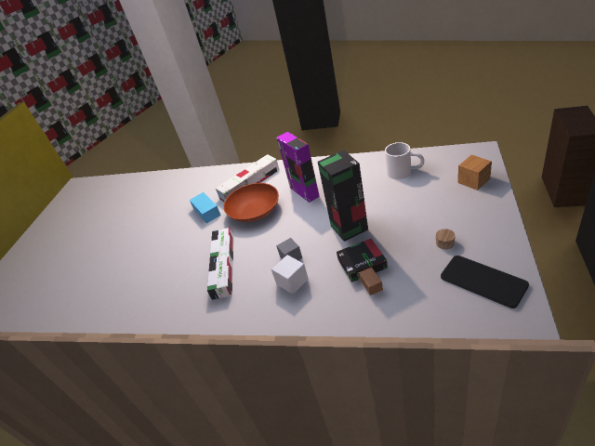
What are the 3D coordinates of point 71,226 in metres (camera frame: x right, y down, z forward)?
(-0.698, 0.010, 1.375)

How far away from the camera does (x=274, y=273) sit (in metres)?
0.988

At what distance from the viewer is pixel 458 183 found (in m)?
1.155

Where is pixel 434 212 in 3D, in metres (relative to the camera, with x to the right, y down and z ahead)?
(0.336, -0.026, 1.093)

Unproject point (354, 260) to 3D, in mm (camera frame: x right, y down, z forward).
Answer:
(127, 84, 990)

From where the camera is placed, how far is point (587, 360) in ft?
2.201

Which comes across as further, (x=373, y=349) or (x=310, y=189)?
(x=310, y=189)

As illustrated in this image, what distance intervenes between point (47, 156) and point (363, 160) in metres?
1.059

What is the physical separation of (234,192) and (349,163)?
41.7 centimetres

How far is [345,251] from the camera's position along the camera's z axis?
101.7cm

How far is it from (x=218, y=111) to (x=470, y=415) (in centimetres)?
244.4

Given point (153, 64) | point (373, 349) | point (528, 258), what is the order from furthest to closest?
1. point (153, 64)
2. point (528, 258)
3. point (373, 349)

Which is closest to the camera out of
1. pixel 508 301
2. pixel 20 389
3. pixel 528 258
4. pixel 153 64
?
pixel 508 301

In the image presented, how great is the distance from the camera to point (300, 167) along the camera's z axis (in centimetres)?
114.5

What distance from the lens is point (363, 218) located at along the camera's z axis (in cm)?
106.6

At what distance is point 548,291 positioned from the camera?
191.0 centimetres

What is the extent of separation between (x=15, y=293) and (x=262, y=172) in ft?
2.444

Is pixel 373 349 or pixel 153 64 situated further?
pixel 153 64

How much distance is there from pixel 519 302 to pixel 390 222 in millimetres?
349

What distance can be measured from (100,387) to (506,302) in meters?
0.888

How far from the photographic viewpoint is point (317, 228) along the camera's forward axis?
1.138m

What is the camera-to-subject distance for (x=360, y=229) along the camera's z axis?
1082 mm
